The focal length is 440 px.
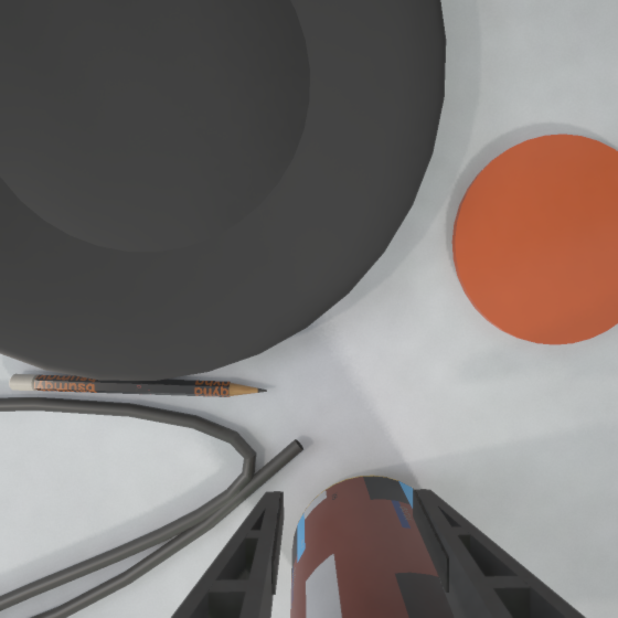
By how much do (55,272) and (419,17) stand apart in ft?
0.625

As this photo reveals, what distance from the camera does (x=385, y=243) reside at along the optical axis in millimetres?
187

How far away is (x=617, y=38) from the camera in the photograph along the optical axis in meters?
0.205

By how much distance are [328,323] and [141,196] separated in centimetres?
10.3

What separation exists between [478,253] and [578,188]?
5.5cm

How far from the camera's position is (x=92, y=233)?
201 mm

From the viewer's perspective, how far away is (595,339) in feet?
0.701

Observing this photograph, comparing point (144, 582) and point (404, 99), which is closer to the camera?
point (404, 99)

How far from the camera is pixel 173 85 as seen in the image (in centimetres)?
19.8

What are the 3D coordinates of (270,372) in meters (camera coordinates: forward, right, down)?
(0.211, -0.018, 0.030)

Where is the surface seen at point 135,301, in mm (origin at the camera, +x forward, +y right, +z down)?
(197, -77, -3)

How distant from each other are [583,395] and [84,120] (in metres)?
0.266

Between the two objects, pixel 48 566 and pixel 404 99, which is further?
pixel 48 566

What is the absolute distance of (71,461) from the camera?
0.695 ft

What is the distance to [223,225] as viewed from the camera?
0.203 meters

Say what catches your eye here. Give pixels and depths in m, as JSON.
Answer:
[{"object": "plate", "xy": [201, 171], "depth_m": 0.201}, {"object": "pencil", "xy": [129, 386], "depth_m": 0.203}, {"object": "coaster", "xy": [543, 240], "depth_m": 0.206}]

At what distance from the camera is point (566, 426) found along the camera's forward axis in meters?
0.216

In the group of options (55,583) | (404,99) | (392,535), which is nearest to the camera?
(392,535)
